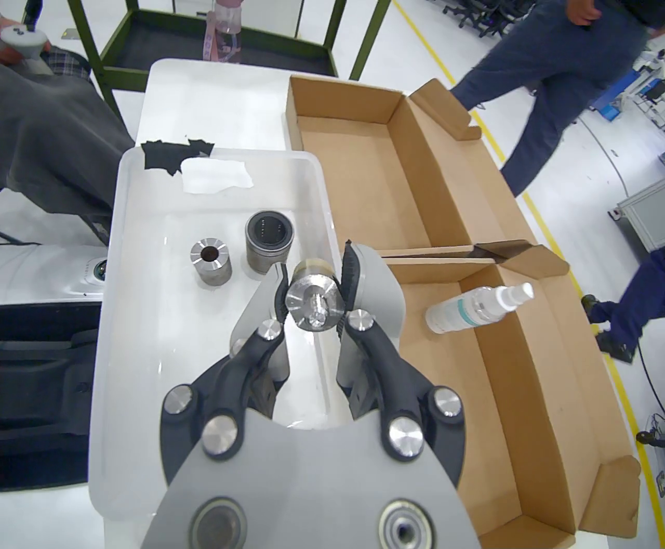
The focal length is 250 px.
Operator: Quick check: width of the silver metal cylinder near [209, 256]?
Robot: around 3.6 cm
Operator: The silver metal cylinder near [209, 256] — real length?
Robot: around 5.6 cm
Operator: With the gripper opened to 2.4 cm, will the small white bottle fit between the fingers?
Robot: no
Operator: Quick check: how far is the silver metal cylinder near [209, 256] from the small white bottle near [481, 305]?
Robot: around 29.7 cm
